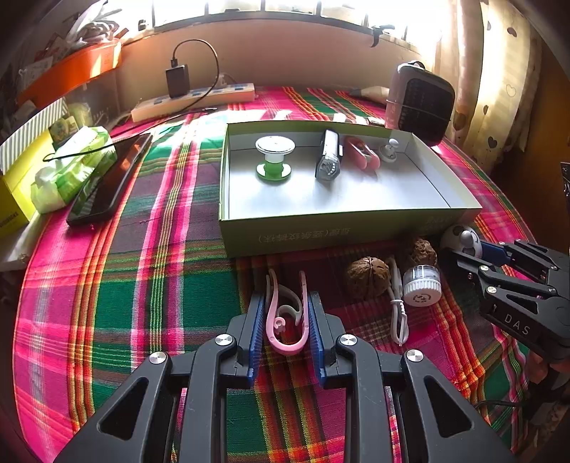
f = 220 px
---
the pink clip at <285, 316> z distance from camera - 12.3 cm
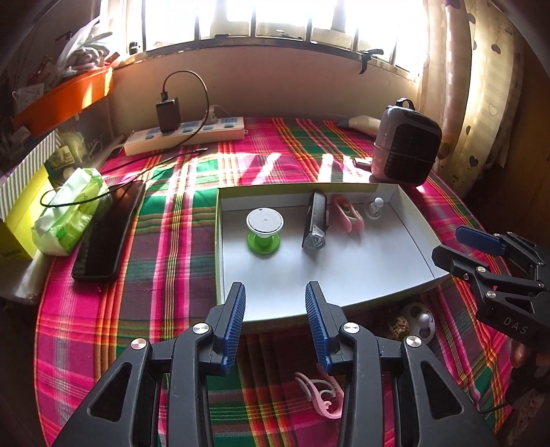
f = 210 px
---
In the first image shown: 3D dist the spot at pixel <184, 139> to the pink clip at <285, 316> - 25.4 cm
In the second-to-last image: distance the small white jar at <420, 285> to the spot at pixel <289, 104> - 37.9 cm
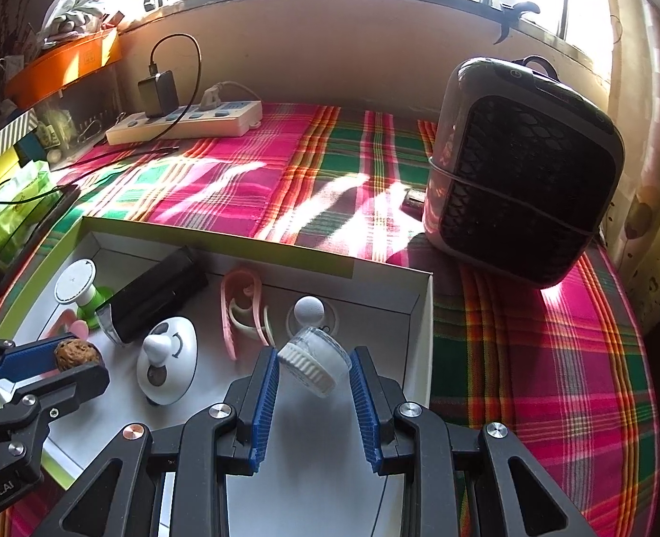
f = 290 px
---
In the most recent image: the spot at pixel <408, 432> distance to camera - 7.2 cm
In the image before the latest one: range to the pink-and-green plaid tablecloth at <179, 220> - 22.8 cm
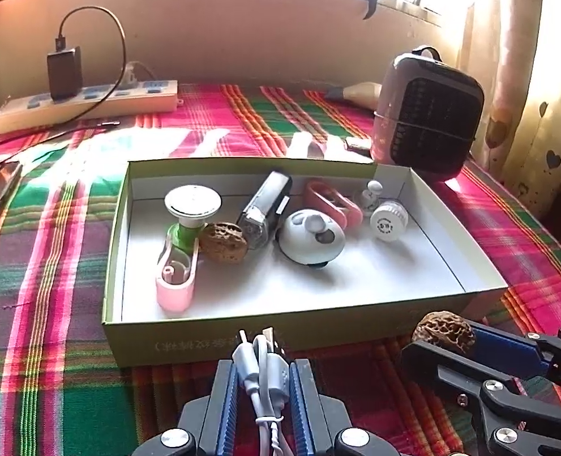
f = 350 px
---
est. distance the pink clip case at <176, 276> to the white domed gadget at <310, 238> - 8.6 cm
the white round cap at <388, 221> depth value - 25.2 cm
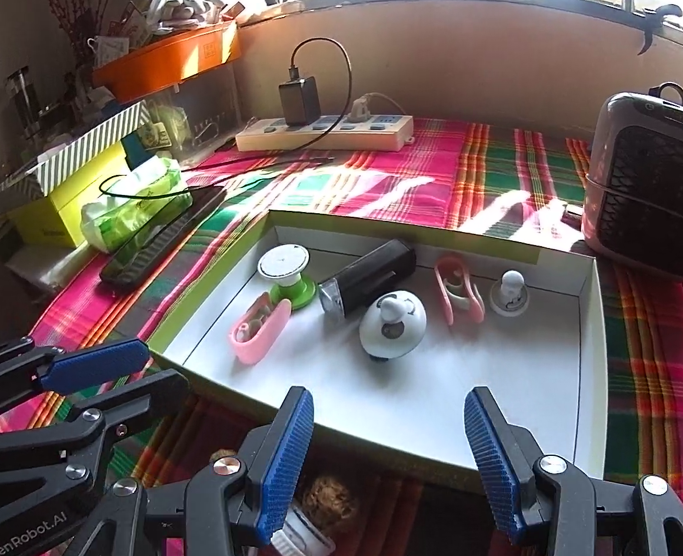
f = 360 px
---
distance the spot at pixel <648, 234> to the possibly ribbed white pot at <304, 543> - 27.6 cm
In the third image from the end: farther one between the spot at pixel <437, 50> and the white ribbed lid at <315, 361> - The spot at pixel <437, 50>
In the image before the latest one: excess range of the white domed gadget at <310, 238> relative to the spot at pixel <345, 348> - 4.1 cm
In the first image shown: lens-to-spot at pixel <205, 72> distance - 39.6 cm
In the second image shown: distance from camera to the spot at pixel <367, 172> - 33.0 cm
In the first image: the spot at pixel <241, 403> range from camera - 9.0 cm
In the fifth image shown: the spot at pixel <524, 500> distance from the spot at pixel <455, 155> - 39.7 cm
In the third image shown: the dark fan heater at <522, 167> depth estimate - 11.9 cm
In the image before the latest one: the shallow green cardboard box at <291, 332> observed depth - 15.7 cm
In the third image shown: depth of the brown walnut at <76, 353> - 9.7 cm
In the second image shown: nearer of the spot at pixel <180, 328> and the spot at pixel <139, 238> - The spot at pixel <180, 328>
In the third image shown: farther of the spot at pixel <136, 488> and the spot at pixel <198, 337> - The spot at pixel <198, 337>
